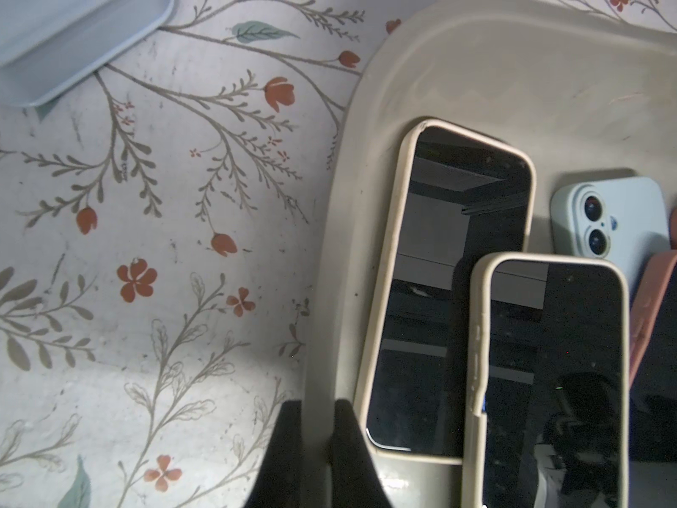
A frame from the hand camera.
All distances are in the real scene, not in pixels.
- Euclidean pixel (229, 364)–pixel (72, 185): 99 mm
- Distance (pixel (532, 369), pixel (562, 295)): 35 mm
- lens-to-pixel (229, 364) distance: 126 mm
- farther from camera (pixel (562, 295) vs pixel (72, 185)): pixel (562, 295)
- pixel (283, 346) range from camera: 133 mm
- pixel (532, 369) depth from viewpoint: 140 mm
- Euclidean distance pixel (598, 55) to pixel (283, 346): 164 mm
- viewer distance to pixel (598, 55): 113 mm
